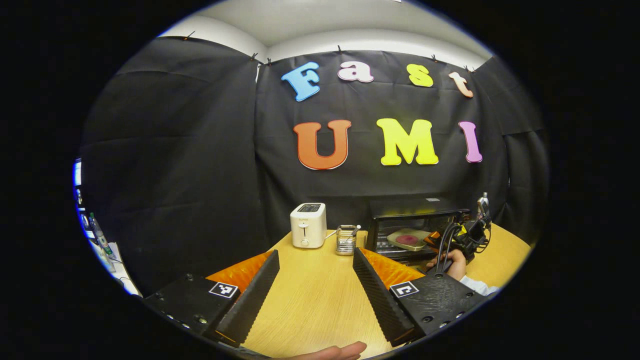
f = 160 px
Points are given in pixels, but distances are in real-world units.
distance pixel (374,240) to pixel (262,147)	72.1 cm
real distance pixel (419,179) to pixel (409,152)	16.3 cm
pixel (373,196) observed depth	73.0 cm
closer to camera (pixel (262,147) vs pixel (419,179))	Pixel (419,179)
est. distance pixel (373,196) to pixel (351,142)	32.6 cm
